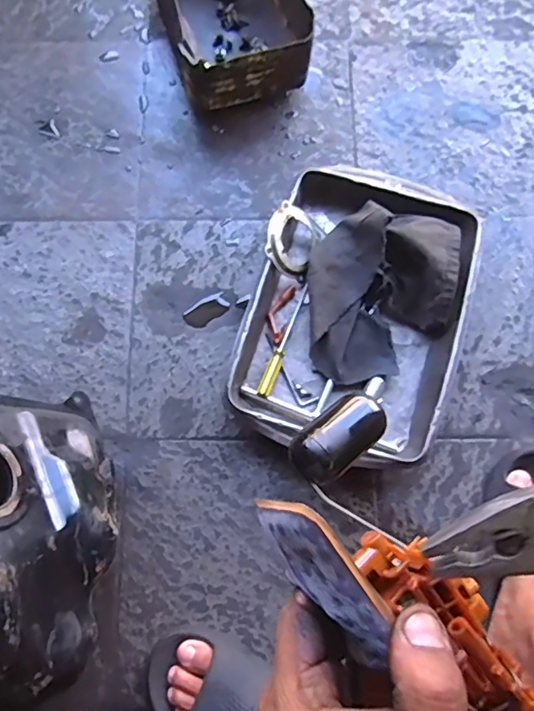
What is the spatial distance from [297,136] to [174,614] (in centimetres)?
63.9

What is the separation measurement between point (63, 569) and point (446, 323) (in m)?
0.488

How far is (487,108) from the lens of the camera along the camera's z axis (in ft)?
2.639

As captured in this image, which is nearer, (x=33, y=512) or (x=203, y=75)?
(x=33, y=512)

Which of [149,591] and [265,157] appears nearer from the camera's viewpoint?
[149,591]

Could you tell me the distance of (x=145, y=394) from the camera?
0.661m

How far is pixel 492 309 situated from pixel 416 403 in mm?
161

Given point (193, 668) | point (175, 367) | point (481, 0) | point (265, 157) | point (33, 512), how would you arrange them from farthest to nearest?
point (481, 0)
point (265, 157)
point (175, 367)
point (193, 668)
point (33, 512)

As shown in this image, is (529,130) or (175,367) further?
(529,130)

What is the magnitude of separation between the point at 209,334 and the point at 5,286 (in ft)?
0.895

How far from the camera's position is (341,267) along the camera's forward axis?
0.685 m

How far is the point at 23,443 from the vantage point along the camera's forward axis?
47.1cm

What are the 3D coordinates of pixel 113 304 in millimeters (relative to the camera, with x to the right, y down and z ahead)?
(-197, -65, 694)

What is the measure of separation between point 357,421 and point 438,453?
451mm

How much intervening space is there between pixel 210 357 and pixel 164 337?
65mm

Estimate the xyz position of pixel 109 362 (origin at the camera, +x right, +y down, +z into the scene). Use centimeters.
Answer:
(-19.6, 1.0, 67.0)

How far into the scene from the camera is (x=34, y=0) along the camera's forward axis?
0.835 meters

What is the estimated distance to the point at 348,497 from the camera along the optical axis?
2.096 ft

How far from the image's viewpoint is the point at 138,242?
72.1 cm

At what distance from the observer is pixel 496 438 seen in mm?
664

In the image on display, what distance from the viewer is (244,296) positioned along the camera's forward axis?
70.2cm

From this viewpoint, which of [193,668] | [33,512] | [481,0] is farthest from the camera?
[481,0]

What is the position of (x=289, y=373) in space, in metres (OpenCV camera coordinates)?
(0.026, 0.023, 0.675)
